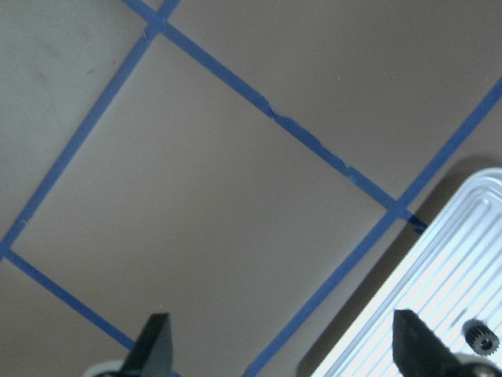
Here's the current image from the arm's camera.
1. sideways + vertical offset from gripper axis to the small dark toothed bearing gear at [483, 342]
right 17.5 centimetres, down 8.1 centimetres
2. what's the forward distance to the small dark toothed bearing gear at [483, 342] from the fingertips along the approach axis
12.6 centimetres
